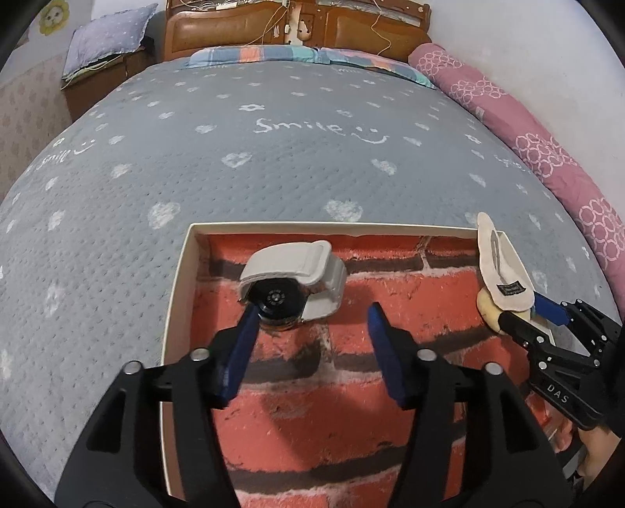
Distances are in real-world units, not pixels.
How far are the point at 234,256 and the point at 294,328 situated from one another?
76mm

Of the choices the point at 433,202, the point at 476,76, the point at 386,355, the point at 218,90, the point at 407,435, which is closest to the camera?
the point at 386,355

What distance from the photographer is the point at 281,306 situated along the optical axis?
0.519ft

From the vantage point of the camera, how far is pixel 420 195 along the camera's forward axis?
290 millimetres

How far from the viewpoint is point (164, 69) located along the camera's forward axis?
2.495ft

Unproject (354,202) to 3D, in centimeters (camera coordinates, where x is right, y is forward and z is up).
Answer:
(4.6, 25.8, 5.1)

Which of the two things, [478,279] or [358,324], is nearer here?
[358,324]

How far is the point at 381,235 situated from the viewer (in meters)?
0.203

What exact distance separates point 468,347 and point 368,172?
241 millimetres

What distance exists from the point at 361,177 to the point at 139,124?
465 millimetres

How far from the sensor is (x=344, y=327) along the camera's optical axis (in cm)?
16.9

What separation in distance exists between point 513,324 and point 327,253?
17.1cm

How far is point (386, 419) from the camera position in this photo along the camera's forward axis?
12.8 cm

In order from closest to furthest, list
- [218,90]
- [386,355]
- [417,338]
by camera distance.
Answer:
[386,355] < [417,338] < [218,90]

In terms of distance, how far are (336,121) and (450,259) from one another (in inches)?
12.86

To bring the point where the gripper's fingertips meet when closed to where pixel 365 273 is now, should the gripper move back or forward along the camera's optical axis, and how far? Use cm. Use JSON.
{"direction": "forward", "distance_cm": 7.0}

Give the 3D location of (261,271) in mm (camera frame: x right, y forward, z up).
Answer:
(-28, 131, -13)

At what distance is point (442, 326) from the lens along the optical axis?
0.580 ft

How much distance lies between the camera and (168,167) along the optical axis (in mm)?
269

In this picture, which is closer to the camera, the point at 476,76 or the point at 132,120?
the point at 132,120

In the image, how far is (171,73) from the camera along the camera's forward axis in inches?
27.73

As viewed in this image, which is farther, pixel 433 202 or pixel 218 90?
pixel 218 90

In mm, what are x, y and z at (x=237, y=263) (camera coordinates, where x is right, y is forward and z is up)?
(-61, 190, -11)

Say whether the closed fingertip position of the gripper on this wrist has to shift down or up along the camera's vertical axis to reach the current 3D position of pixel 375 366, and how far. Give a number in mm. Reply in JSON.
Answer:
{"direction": "down", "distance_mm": 48}

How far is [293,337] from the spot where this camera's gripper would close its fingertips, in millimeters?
42

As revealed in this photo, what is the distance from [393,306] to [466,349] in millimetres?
81

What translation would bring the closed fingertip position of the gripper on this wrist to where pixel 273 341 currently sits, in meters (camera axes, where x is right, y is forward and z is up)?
(-0.027, 0.025, -0.029)
